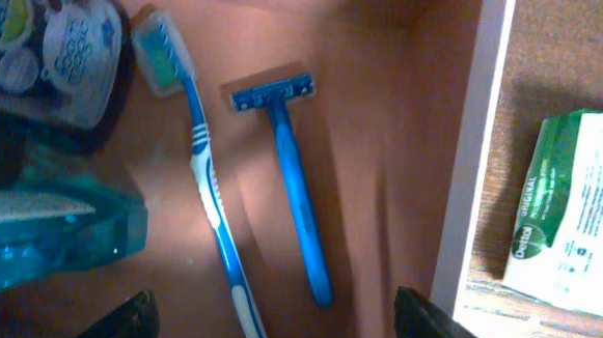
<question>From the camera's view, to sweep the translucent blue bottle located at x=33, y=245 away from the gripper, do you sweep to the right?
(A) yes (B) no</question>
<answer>B</answer>
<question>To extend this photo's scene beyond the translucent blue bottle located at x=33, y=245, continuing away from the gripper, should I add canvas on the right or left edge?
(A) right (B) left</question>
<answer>B</answer>
